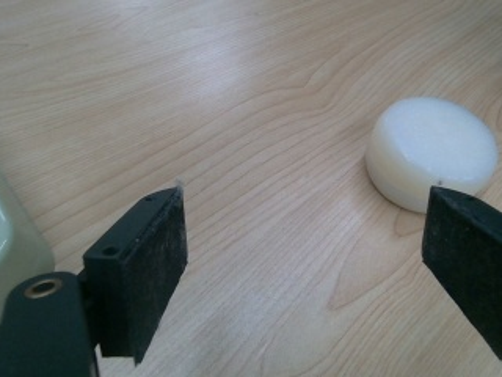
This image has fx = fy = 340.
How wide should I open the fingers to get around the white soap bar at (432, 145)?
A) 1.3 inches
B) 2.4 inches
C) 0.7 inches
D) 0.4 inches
B
